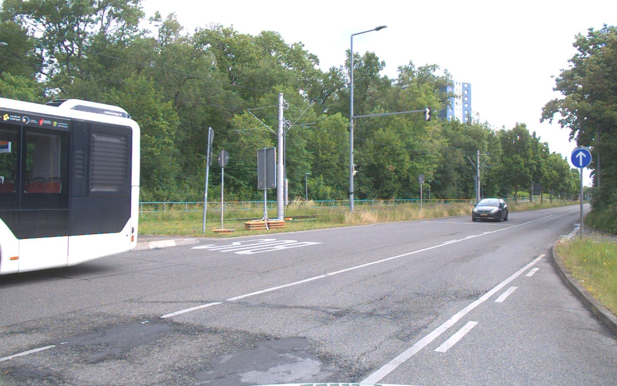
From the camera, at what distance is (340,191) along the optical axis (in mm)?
65712

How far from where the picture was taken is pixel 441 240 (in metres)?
18.5

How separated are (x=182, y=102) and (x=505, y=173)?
41133 millimetres

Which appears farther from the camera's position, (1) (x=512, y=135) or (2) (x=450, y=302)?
(1) (x=512, y=135)

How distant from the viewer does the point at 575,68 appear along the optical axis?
3352 cm

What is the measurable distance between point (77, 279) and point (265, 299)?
3969 mm

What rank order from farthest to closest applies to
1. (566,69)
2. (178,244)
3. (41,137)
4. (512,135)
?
(512,135) → (566,69) → (178,244) → (41,137)

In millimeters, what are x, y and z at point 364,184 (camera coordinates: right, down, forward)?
(7847, -1096, 73376)

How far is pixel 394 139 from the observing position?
7006cm

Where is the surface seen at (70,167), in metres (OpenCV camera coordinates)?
(-4.04, -0.41, 8.92)

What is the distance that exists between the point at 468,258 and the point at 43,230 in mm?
9714

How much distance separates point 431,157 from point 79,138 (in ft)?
226

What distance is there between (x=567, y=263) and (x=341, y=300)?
19.5 feet

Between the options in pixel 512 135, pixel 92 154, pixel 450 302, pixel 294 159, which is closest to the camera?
pixel 450 302

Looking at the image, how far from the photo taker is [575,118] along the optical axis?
35.3 meters

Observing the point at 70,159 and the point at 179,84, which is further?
the point at 179,84

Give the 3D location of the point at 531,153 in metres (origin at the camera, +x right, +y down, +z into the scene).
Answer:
(28.64, -4.81, 67.07)

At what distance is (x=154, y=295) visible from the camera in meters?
8.20

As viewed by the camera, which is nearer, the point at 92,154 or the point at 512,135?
the point at 92,154

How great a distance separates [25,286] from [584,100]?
3323 cm

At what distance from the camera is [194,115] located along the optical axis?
59661 mm

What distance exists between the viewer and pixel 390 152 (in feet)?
229

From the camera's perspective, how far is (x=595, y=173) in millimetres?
34949
